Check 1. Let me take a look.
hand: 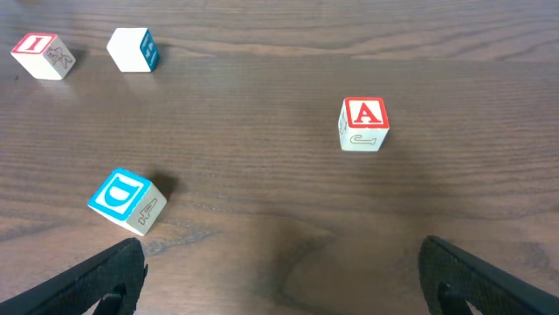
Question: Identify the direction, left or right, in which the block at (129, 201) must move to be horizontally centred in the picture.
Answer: right

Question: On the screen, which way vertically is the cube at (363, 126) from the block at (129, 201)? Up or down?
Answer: up

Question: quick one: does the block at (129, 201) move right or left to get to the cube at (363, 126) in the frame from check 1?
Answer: right

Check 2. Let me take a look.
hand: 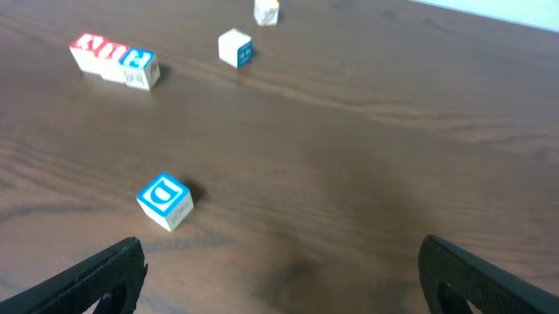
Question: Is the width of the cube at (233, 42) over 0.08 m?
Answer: nope

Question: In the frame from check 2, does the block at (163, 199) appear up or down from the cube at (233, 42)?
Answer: down

